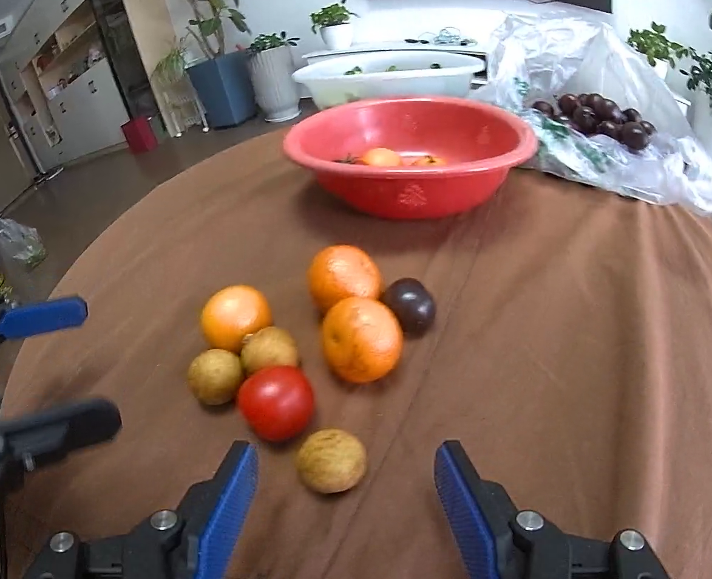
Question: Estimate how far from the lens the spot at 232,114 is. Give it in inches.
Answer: Its depth is about 89.1 in.

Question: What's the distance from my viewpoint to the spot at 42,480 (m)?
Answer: It's 0.140 m away.

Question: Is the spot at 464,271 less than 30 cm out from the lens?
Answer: Yes.

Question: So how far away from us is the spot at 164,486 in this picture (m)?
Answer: Around 0.138 m.

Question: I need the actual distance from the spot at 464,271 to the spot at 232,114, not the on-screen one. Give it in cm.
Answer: Estimated: 253.9 cm.

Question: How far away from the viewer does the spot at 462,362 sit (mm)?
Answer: Approximately 171 mm.

